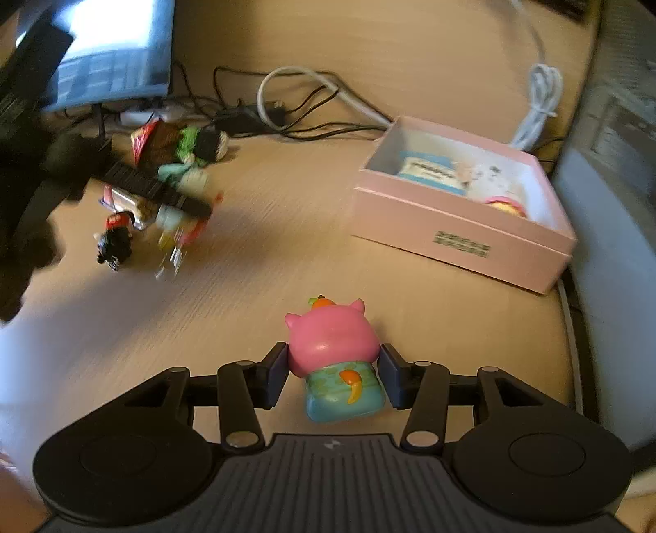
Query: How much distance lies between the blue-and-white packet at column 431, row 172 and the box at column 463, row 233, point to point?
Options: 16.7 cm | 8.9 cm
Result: 8.9 cm
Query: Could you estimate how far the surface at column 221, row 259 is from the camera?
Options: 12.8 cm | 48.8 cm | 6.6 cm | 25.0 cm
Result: 25.0 cm
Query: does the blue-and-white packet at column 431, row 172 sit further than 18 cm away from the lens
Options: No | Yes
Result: Yes
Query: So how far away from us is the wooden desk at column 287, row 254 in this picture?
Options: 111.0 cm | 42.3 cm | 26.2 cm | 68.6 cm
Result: 26.2 cm
